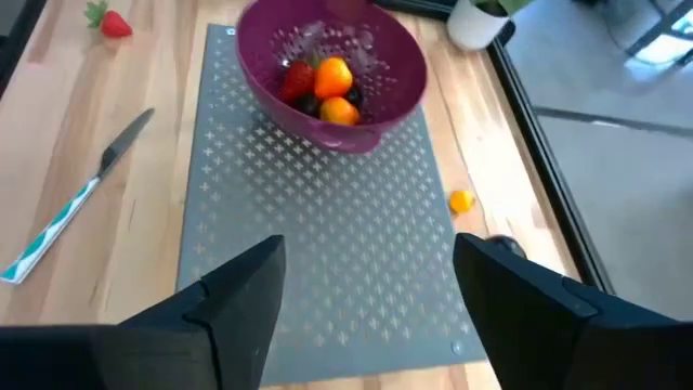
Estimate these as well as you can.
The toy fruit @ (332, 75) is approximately 3 centimeters in width.
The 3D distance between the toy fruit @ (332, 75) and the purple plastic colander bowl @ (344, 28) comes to 7 centimeters.
